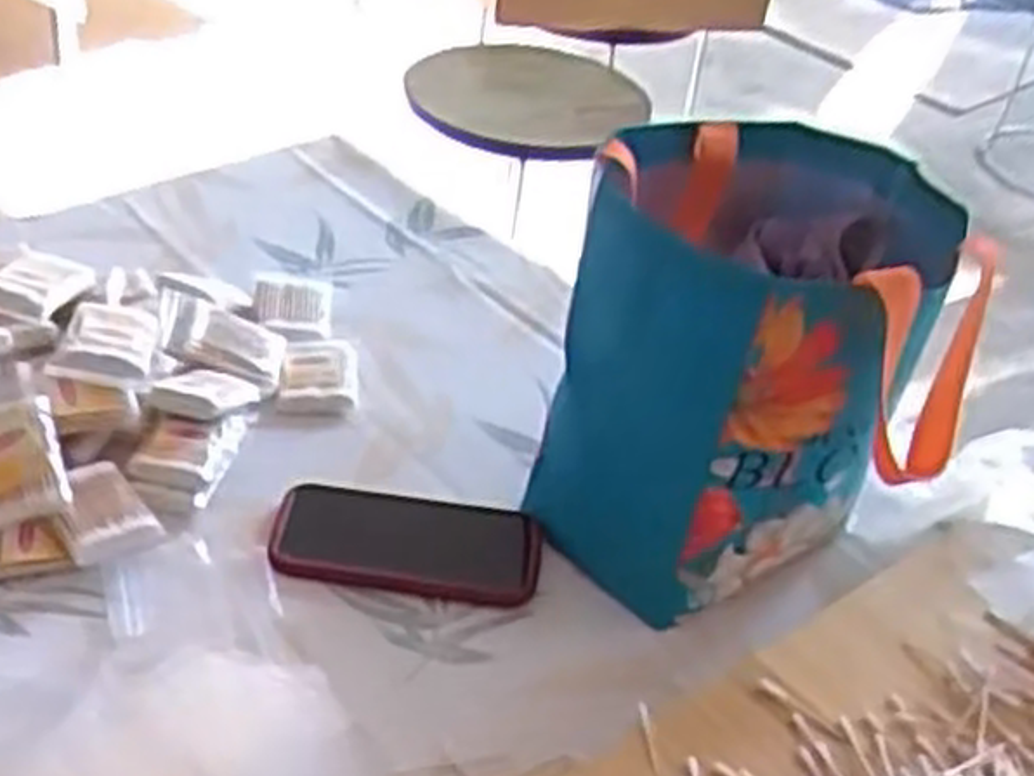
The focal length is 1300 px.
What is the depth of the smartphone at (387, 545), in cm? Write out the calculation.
Edge pixels: (271, 526), (541, 564)
Physical size parallel to the image plane ≈ 17.6 cm
Size in pixels = √((541 − 271)² + (564 − 526)²) = 273 px
Depth = focal length × physical size ÷ size in pixels = 1300 × 17.6 ÷ 273 = 83.8 cm
